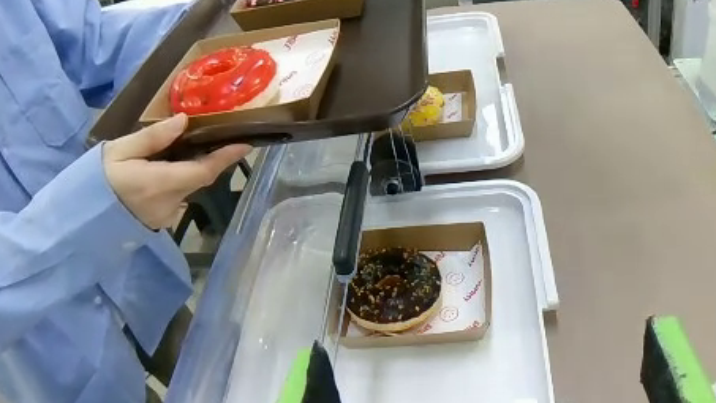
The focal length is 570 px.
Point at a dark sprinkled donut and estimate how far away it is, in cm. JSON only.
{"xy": [395, 283], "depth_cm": 51.8}
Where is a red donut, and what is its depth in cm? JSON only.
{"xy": [212, 94], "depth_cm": 41.9}
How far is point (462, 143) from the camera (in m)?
0.707
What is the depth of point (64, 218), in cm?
33.6
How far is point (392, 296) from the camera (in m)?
0.507
